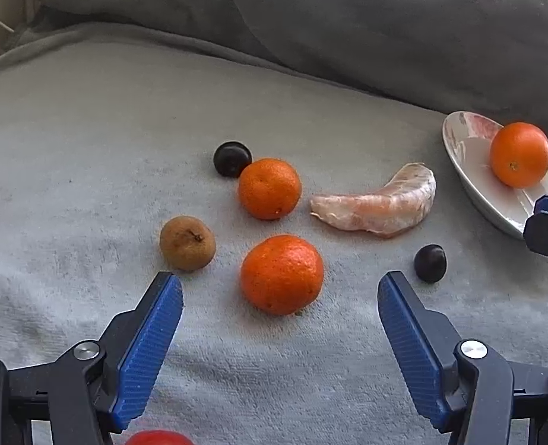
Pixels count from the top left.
From where the picture was taken, the surface at column 81, row 374 is about 6.8cm away.
Between the surface at column 29, row 98 and the surface at column 284, row 8, the more distant from the lens is the surface at column 284, row 8.
Of the surface at column 35, row 359 and the surface at column 183, row 180, the one farther from the camera is the surface at column 183, row 180.
The z-distance from the camera to the surface at column 424, row 277 is 21.7cm.
From the lens, the surface at column 228, row 178 is about 23.4cm away.
